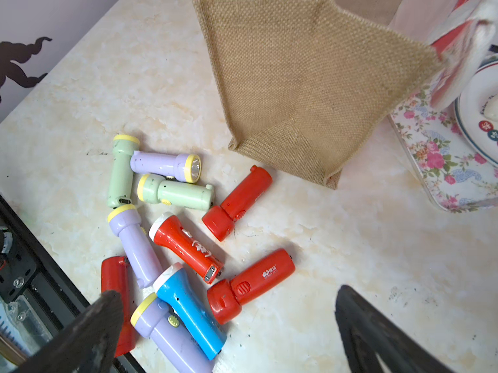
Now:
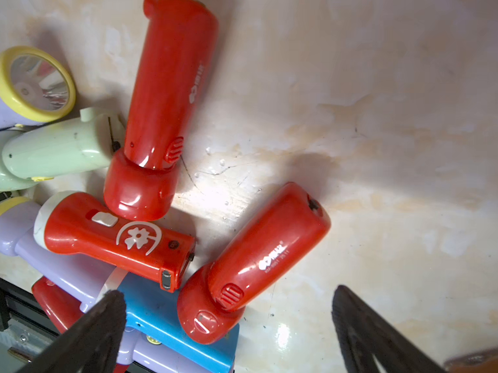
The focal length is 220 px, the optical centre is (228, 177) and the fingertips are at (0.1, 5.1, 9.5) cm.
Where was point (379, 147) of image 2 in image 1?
[318, 249]
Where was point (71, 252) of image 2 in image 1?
[161, 244]
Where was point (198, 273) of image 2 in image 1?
[223, 279]
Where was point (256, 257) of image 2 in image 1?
[262, 270]
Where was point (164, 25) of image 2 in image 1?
[255, 175]
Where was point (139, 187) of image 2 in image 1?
[223, 221]
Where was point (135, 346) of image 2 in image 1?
[157, 324]
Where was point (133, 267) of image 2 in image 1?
[191, 263]
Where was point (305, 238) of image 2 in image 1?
[286, 269]
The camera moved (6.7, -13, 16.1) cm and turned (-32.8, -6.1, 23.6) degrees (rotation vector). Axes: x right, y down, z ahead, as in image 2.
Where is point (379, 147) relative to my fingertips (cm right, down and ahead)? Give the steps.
Same point in image 1: (318, 249)
Lens distortion: small, but non-square pixels can throw off triangulation
Depth by eye ≈ 13.0 cm
Right of the camera ≈ 9.0 cm
Down from the camera ≈ -1.6 cm
From the fingertips = (right, down, depth) − fingertips = (9.0, -1.6, 13.0) − (0.1, 5.1, 9.5) = (8.9, -6.7, 3.5) cm
Between the fingers? no
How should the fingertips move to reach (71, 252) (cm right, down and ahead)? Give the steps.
Same point in image 1: (161, 244)
Lens distortion: small
With the camera's turn undone = (161, 244) rotated by (32.8, 6.1, -23.6) degrees = (193, 134)
Disparity in x = 193 − 71 = 122 px
Pixels from centre = 193 − 228 = -35 px
Depth = (focal length × move right − pixels from centre × move ahead) / disparity = (220 × 6.7 − (-35) × 16.1) / 122 = (1474 − (-563.5)) / 122 = 2037.5 / 122 = 16.7 cm
Right of the camera ≈ -12.0 cm
Down from the camera ≈ 5.3 cm
From the fingertips = (right, down, depth) − fingertips = (-12.0, 5.3, 16.7) − (0.1, 5.1, 9.5) = (-12.1, 0.2, 7.2) cm
Between the fingers? no
